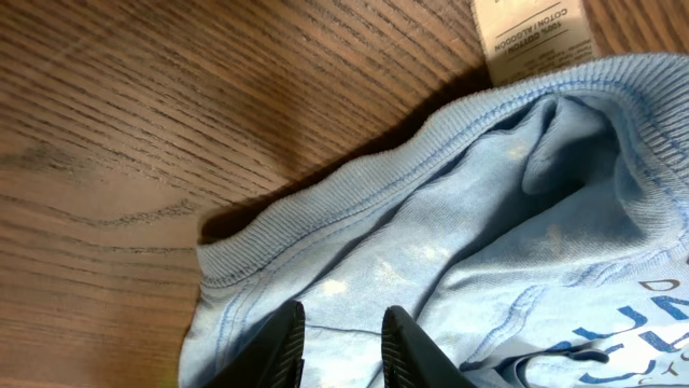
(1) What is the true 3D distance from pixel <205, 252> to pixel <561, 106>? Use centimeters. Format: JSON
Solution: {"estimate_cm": 11.8}
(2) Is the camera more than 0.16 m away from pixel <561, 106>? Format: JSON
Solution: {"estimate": false}
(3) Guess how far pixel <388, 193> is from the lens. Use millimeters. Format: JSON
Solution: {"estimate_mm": 113}
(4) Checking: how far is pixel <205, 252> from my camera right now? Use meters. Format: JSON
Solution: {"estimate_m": 0.119}
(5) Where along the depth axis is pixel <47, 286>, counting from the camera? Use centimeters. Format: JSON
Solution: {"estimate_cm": 12.0}
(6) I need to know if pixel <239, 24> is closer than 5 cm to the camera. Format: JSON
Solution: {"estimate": false}
